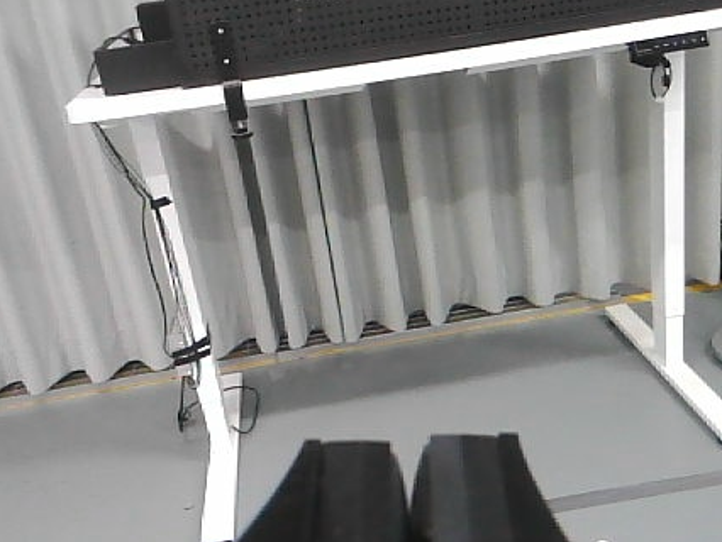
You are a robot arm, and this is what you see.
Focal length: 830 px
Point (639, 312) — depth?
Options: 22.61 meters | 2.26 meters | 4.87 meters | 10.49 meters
2.26 meters
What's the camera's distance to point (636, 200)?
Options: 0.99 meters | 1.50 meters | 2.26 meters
2.26 meters
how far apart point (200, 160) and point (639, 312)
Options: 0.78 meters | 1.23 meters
1.23 meters
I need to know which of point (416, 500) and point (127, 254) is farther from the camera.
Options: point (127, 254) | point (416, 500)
point (127, 254)
